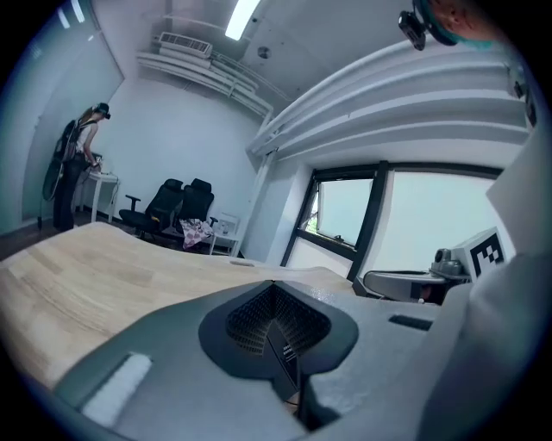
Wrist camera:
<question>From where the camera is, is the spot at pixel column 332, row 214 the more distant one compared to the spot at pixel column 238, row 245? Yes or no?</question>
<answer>no</answer>
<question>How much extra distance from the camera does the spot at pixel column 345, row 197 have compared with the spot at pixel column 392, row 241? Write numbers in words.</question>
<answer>sixty centimetres</answer>
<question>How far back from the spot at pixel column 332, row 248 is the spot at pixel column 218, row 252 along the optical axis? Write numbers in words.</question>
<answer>ninety-two centimetres</answer>
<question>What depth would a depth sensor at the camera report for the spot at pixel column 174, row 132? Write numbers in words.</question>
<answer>one hundred sixty-four centimetres</answer>
